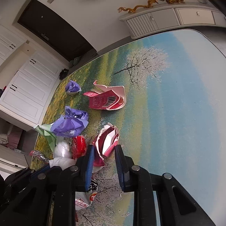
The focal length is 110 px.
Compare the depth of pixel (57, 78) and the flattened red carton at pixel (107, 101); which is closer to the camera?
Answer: flattened red carton at pixel (107, 101)
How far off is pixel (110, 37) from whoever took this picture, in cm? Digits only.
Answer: 124.2
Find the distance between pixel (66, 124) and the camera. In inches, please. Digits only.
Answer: 5.4
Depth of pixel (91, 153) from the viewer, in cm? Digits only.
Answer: 10.1
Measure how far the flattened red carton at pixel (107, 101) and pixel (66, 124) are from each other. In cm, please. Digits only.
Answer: 7.4
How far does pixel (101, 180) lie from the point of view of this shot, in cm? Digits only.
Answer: 12.5
